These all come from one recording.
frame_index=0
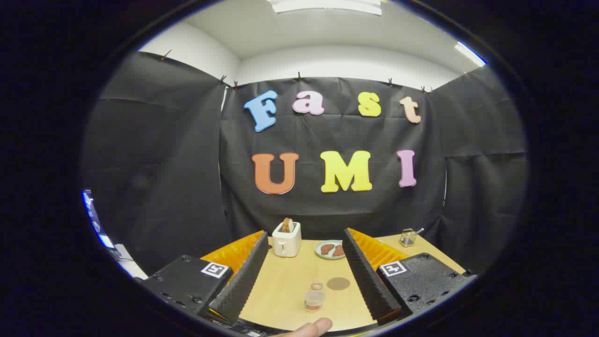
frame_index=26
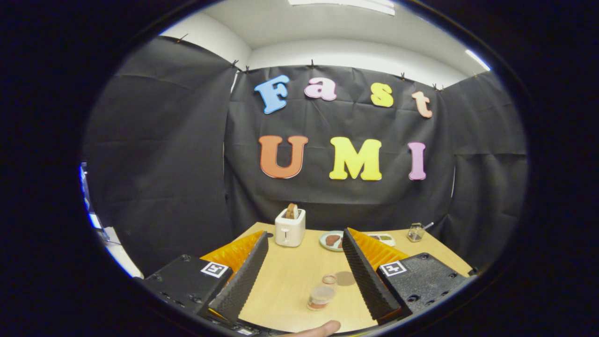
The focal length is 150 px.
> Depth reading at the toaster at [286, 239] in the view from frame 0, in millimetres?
695
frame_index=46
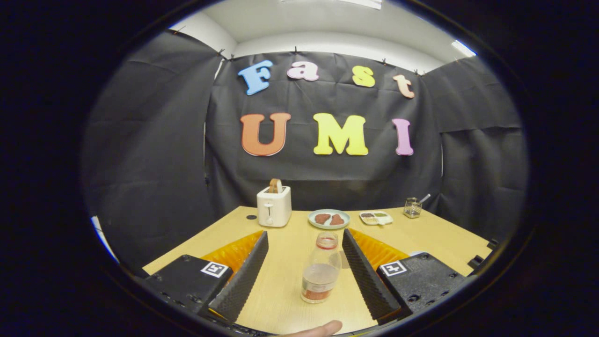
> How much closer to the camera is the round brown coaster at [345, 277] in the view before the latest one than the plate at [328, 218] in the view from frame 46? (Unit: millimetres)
286
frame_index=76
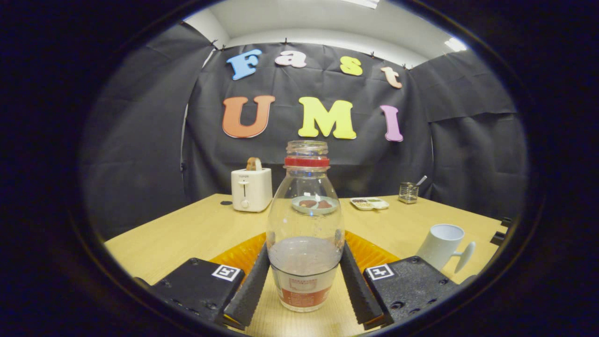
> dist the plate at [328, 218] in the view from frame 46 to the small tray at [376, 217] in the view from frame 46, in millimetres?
245
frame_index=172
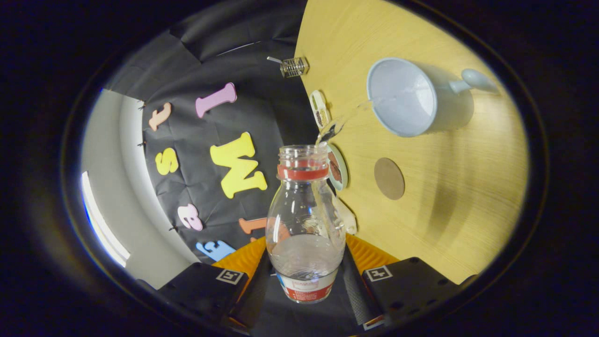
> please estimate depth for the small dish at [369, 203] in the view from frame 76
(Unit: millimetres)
621
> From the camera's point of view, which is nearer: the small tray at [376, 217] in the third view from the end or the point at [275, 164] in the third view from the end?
small tray at [376, 217] in the third view from the end
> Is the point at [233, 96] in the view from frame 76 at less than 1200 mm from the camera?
yes
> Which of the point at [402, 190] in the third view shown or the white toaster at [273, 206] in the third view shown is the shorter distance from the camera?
white toaster at [273, 206] in the third view shown
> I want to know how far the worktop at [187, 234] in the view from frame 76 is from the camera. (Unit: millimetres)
266
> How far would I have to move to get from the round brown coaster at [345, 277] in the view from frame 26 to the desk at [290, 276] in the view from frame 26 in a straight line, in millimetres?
205
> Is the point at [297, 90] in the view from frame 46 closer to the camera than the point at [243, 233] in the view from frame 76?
no
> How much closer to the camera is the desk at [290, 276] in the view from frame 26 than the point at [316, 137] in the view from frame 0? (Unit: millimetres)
568
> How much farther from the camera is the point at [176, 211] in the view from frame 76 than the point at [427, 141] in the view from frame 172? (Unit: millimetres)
239
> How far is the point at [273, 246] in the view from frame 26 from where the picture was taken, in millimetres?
670
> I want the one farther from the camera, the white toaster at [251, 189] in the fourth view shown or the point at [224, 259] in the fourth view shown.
white toaster at [251, 189] in the fourth view shown
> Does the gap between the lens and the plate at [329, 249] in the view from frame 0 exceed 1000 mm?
no
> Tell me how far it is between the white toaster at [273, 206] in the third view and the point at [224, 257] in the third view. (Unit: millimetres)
536
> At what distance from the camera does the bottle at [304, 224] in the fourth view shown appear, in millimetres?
89
